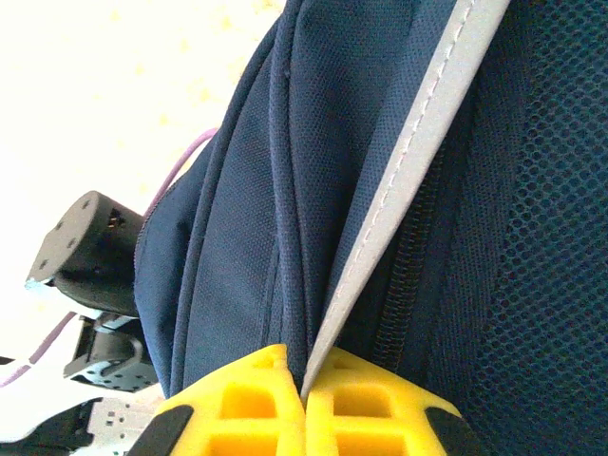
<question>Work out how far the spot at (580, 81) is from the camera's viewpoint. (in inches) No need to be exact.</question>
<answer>About 3 in from the camera.</answer>
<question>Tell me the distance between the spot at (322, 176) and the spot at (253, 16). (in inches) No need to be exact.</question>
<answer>Straight line: 30 in.</answer>
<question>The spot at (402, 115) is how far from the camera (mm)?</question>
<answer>70 mm, roughly.</answer>
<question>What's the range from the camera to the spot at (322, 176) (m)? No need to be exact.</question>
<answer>The spot at (322, 176) sits about 0.08 m away.</answer>
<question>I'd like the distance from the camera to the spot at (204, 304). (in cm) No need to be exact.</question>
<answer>11 cm.</answer>
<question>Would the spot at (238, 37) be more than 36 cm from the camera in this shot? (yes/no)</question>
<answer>Yes.</answer>
